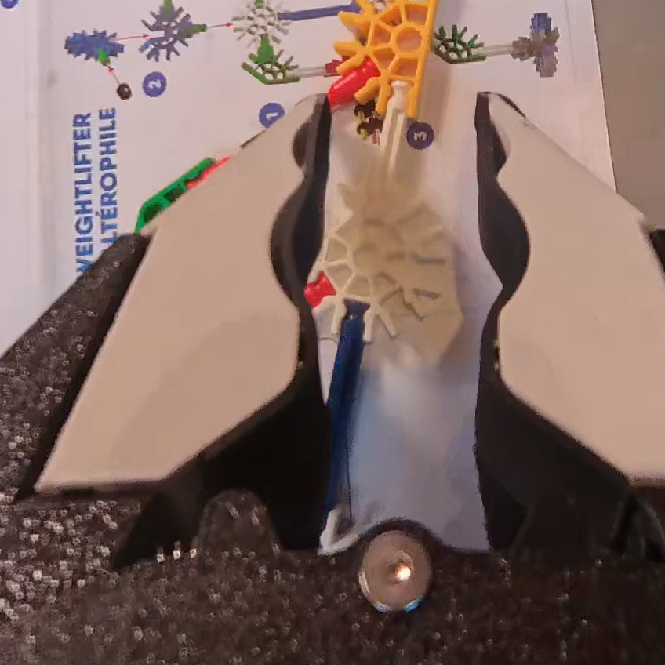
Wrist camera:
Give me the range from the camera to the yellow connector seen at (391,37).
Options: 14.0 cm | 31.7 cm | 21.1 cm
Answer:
14.0 cm
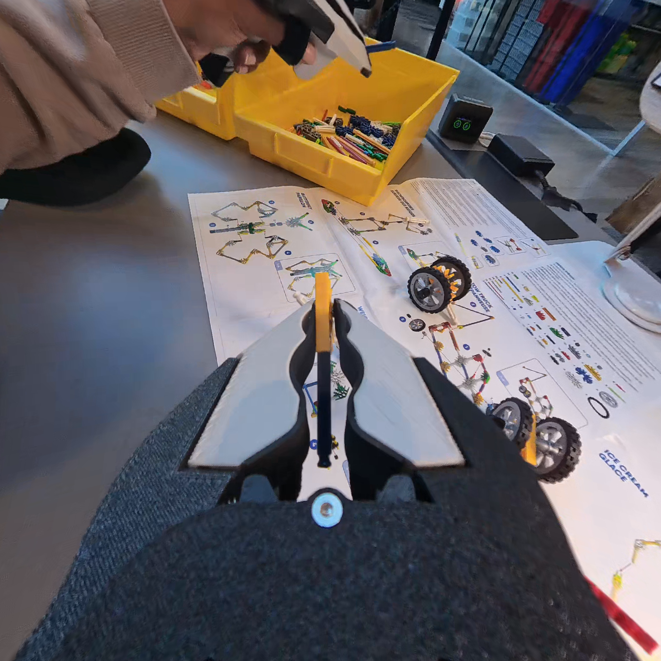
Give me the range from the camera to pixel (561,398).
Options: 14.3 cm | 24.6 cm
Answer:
24.6 cm
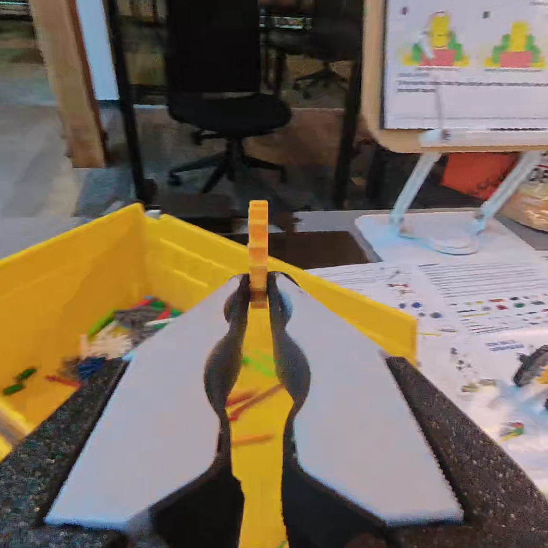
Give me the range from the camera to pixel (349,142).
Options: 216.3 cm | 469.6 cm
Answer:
216.3 cm
